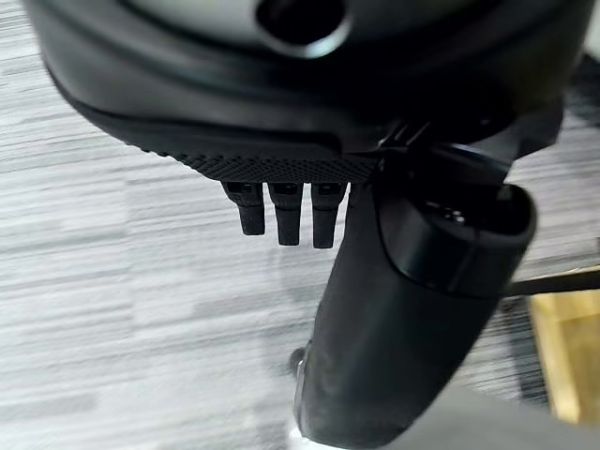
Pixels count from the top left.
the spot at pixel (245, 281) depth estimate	534 mm.
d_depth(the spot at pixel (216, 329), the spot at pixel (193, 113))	467 mm.
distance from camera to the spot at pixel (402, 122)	53 mm.
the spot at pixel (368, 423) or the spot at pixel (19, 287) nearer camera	The spot at pixel (368, 423).
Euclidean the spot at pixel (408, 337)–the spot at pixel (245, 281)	497 mm.
